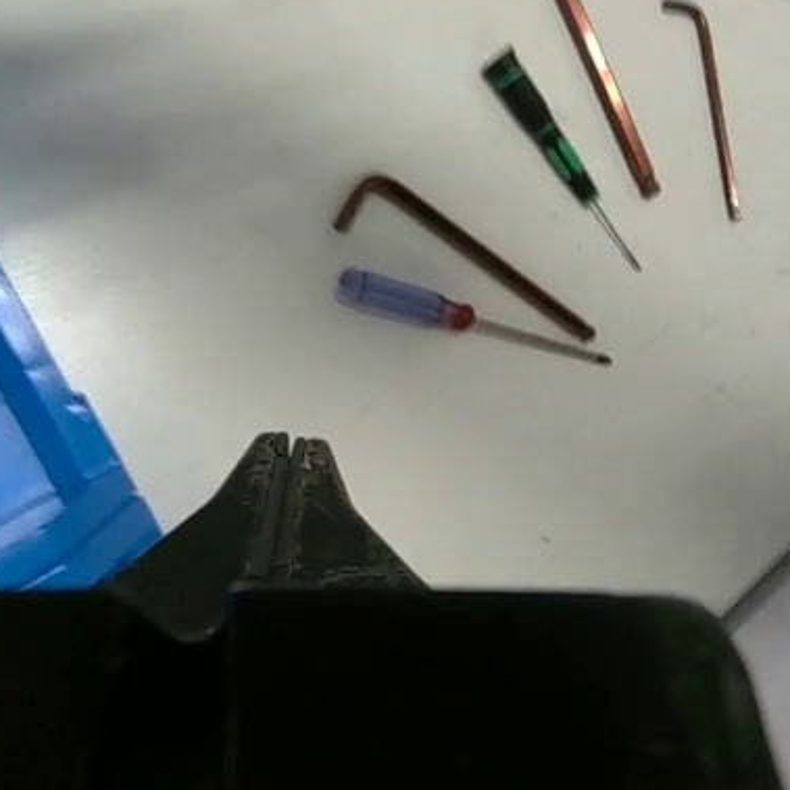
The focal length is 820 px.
Split the photo with one vertical cut so the stubby green-handled screwdriver at pixel (507, 76) and the hex key at pixel (376, 184) land in different parts: is the stubby green-handled screwdriver at pixel (507, 76) in the left or right part?
Answer:
right
To increase the gap between the hex key at pixel (376, 184) and the stubby green-handled screwdriver at pixel (507, 76) by moving only the hex key at pixel (376, 184), do I sweep it left or right in the image?
Answer:
left
